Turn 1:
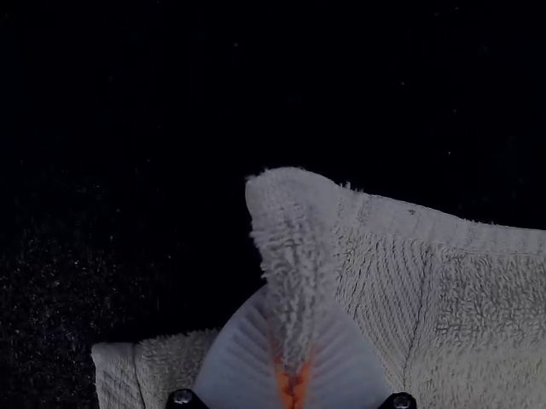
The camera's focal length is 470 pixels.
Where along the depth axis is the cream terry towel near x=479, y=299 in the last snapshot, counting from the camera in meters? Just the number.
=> 0.140
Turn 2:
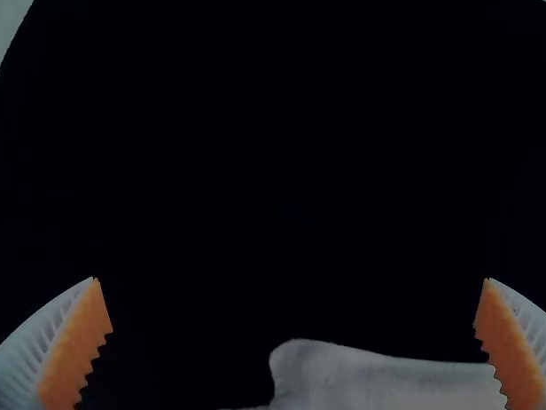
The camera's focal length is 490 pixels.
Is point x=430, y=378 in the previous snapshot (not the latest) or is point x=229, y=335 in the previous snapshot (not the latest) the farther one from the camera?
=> point x=430, y=378 in the previous snapshot (not the latest)
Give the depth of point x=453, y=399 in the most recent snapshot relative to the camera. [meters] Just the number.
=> 0.332
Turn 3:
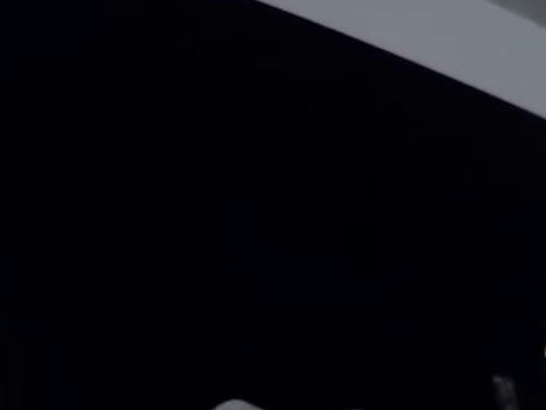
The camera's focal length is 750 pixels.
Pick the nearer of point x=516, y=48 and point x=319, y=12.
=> point x=319, y=12
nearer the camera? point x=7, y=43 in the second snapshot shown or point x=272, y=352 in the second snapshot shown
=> point x=272, y=352 in the second snapshot shown
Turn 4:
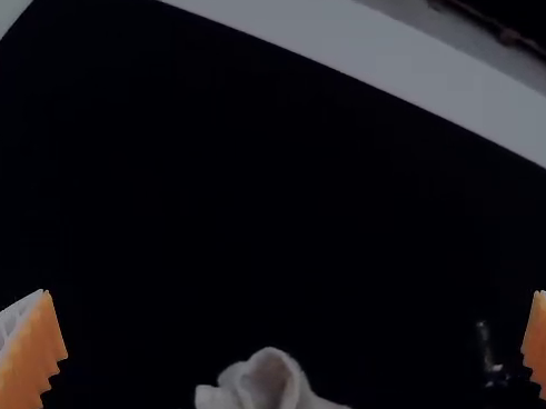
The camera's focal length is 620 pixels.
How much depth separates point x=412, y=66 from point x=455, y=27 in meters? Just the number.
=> 2.014
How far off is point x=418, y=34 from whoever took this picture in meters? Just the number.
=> 1.058
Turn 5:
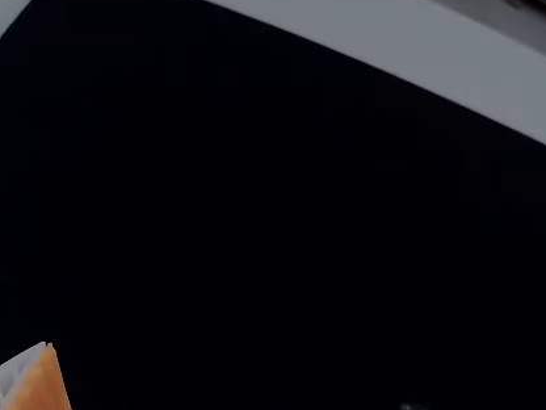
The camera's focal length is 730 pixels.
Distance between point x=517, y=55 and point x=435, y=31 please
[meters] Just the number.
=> 0.155
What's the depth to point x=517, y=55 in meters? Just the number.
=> 1.035
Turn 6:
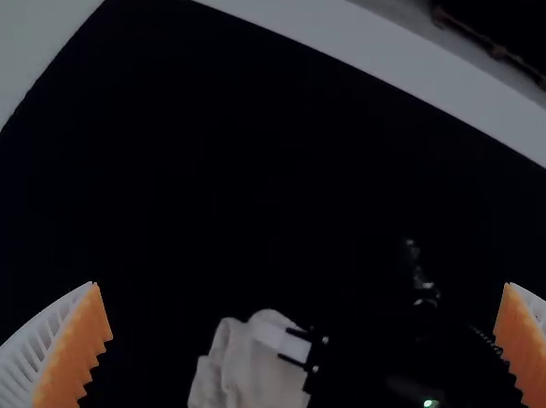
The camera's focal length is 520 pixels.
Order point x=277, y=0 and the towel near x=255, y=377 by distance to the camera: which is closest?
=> towel near x=255, y=377
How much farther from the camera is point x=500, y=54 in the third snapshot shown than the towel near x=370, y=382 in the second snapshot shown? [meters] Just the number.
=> 0.649
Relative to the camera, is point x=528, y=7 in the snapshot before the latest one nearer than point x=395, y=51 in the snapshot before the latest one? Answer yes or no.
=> No
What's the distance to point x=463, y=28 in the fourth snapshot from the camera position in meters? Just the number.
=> 3.018
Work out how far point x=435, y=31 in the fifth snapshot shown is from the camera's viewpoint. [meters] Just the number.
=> 0.979
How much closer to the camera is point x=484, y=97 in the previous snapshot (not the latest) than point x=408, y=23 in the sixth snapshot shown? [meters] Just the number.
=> 1.868
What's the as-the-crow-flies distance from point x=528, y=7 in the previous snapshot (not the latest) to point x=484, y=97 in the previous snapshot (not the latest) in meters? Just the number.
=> 2.457
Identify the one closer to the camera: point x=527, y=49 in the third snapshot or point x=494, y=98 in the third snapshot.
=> point x=494, y=98 in the third snapshot
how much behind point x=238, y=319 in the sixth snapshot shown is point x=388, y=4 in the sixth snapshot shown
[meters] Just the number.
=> 2.355
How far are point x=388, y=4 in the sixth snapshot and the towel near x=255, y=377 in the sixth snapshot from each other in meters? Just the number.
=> 2.837
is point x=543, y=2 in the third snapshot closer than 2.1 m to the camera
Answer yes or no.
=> No
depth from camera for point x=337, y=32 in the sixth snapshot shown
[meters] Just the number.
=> 0.884
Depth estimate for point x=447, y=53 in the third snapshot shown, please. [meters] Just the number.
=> 0.922
